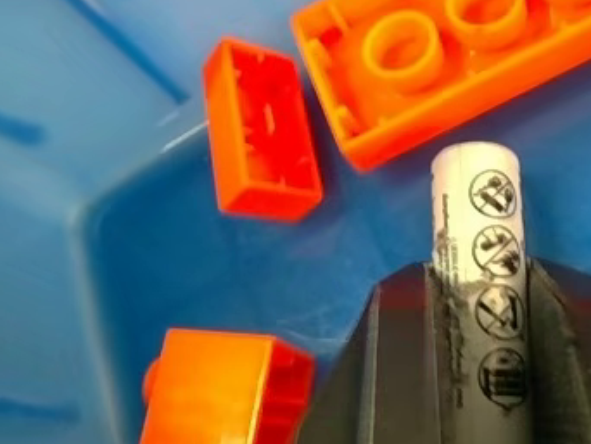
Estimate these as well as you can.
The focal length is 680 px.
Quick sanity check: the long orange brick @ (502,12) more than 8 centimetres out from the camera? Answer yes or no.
Yes
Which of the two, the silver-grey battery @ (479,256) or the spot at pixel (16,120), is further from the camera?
The spot at pixel (16,120)
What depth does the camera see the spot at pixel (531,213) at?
Approximately 10.9 centimetres
